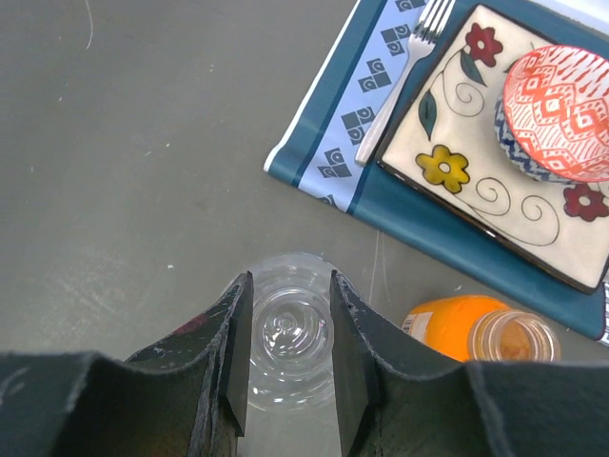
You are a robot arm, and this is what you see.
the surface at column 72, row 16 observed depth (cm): 34.8
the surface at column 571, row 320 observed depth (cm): 30.5
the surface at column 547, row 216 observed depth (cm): 32.1
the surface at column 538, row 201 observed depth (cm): 32.4
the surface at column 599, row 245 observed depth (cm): 31.1
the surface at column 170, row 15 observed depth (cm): 35.7
